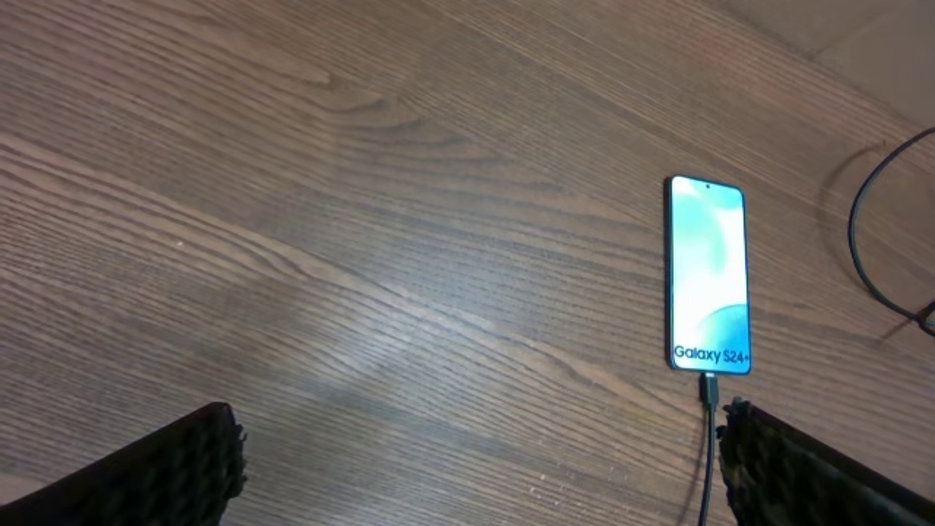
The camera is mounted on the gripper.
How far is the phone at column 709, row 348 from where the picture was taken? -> 0.366 m
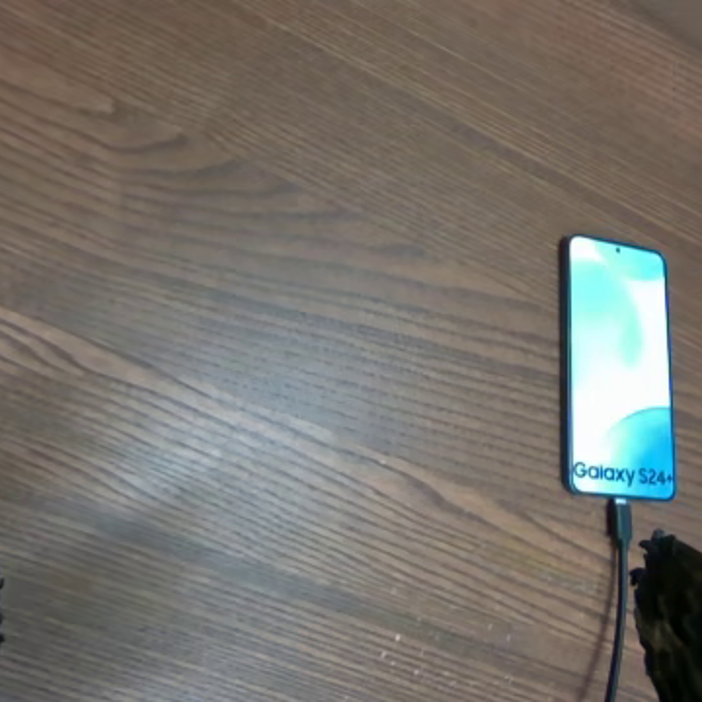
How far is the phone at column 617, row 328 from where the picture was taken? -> 0.385 m
